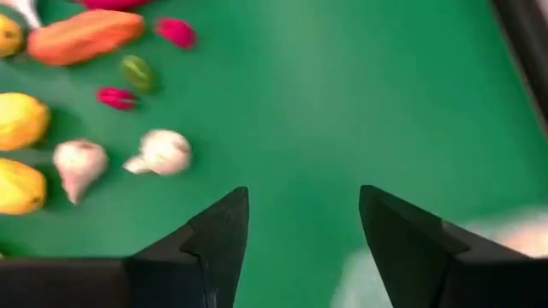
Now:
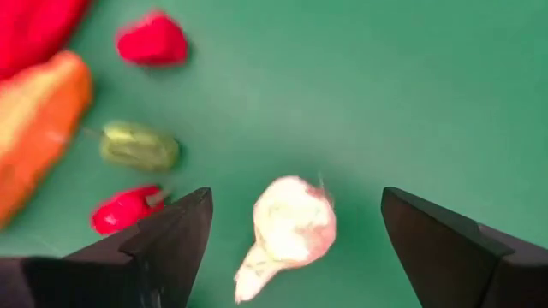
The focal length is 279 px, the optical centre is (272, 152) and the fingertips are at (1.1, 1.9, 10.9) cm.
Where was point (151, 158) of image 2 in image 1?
[139, 83]
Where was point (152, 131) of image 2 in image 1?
[148, 72]
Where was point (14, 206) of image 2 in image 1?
[76, 61]
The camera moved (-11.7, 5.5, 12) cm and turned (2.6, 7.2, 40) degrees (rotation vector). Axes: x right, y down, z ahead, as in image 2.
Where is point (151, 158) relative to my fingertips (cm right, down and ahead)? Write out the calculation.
In image 1: (139, 83)
Lens distortion: small
With the camera's turn undone = (139, 83) rotated by (-2.6, -7.2, -40) degrees = (86, 212)
Parallax in x = 86 - 151 = -65 px
Pixels from centre = 86 - 272 = -186 px
Depth = (focal length × move right - pixels from centre × move ahead) / parallax = (279 × (-11.7) - (-186) × 12) / (-65) = (-3264.3 - (-2232)) / (-65) = -1032.3 / (-65) = 15.9 cm
Right of the camera = (x - centre x) × depth / focal length = (151 - 272) × 15.9 / 279 = -6.9 cm
Down from the camera = (y - centre y) × depth / focal length = (158 - 152) × 15.9 / 279 = 0.3 cm
Offset = (right, down, depth) - fingertips = (-6.9, 0.3, 15.9) - (1.1, 1.9, 10.9) = (-8.0, -1.6, 5.0) cm
Between the fingers? no
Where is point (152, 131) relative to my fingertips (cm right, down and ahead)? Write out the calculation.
In image 1: (148, 72)
Lens distortion: small
With the camera's turn undone = (148, 72) rotated by (-2.6, -7.2, -40) degrees = (86, 196)
Parallax in x = 86 - 152 = -66 px
Pixels from centre = 86 - 272 = -186 px
Depth = (focal length × move right - pixels from centre × move ahead) / parallax = (279 × (-11.7) - (-186) × 12) / (-66) = (-3264.3 - (-2232)) / (-66) = -1032.3 / (-66) = 15.6 cm
Right of the camera = (x - centre x) × depth / focal length = (152 - 272) × 15.6 / 279 = -6.7 cm
Down from the camera = (y - centre y) × depth / focal length = (131 - 152) × 15.6 / 279 = -1.2 cm
Offset = (right, down, depth) - fingertips = (-6.7, -1.2, 15.6) - (1.1, 1.9, 10.9) = (-7.8, -3.1, 4.7) cm
Between the fingers? no
